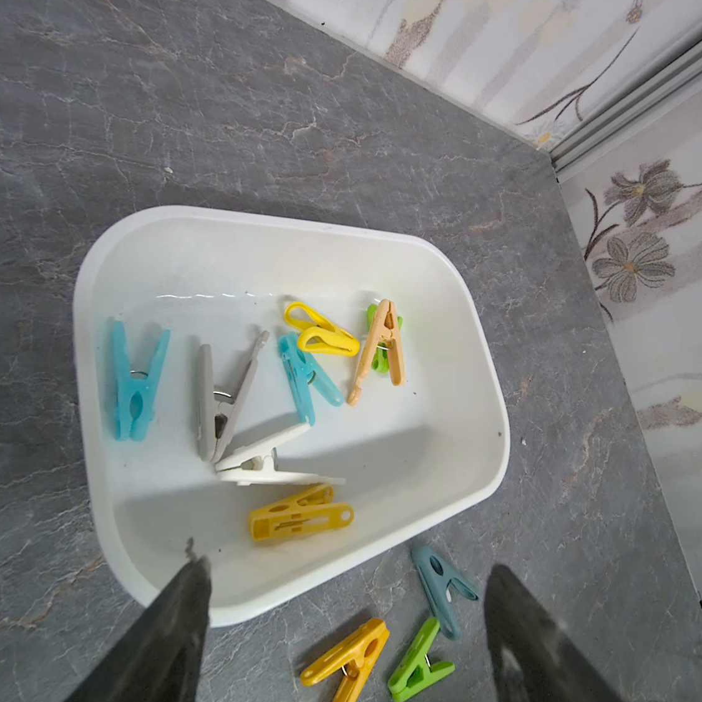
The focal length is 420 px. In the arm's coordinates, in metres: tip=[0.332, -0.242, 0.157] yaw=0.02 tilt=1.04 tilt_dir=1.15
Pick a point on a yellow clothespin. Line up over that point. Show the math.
Yellow clothespin: at (322, 337)
Spot straight below the gripper: (166, 562)
Gap right in the image ≈ 0.066 m
Gap up in the image ≈ 0.118 m
Image right, in the arm's axes = (cos(yaw), sin(yaw)) = (cos(0.02), sin(0.02)) = (1.000, 0.020)
Image up, in the arm's axes = (-sin(yaw), cos(yaw)) = (-0.020, 1.000)
Move = gap right × image right + gap up × image up = 0.066 × (1.000, 0.020) + 0.118 × (-0.020, 1.000) = (0.064, 0.119) m
New position = tip + move = (0.332, -0.242) + (0.064, 0.119) = (0.396, -0.123) m
Distance to move = √(0.064² + 0.119²) = 0.135 m
Lined up to begin with (within 0.02 m)? 0.135 ≥ 0.02, so no
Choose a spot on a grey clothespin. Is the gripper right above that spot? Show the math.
Grey clothespin: at (218, 410)
Spot straight below the gripper: (166, 562)
Gap right in the image ≈ 0.010 m
Gap up in the image ≈ 0.068 m
Image right, in the arm's axes = (cos(yaw), sin(yaw)) = (cos(0.02), sin(0.02)) = (1.000, 0.020)
Image up, in the arm's axes = (-sin(yaw), cos(yaw)) = (-0.020, 1.000)
Move = gap right × image right + gap up × image up = 0.010 × (1.000, 0.020) + 0.068 × (-0.020, 1.000) = (0.009, 0.068) m
New position = tip + move = (0.332, -0.242) + (0.009, 0.068) = (0.341, -0.174) m
Distance to move = √(0.009² + 0.068²) = 0.069 m
Lined up (within 0.02 m)? 0.069 ≥ 0.02, so no
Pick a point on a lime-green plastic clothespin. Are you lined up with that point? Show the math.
Lime-green plastic clothespin: at (414, 676)
Spot straight below the gripper: (166, 562)
Gap right in the image ≈ 0.154 m
Gap up in the image ≈ -0.061 m
Image right, in the arm's axes = (cos(yaw), sin(yaw)) = (cos(0.02), sin(0.02)) = (1.000, 0.020)
Image up, in the arm's axes = (-sin(yaw), cos(yaw)) = (-0.020, 1.000)
Move = gap right × image right + gap up × image up = 0.154 × (1.000, 0.020) + (-0.061) × (-0.020, 1.000) = (0.155, -0.058) m
New position = tip + move = (0.332, -0.242) + (0.155, -0.058) = (0.487, -0.300) m
Distance to move = √(0.155² + (-0.058)²) = 0.165 m
Lined up (within 0.02 m)? 0.165 ≥ 0.02, so no
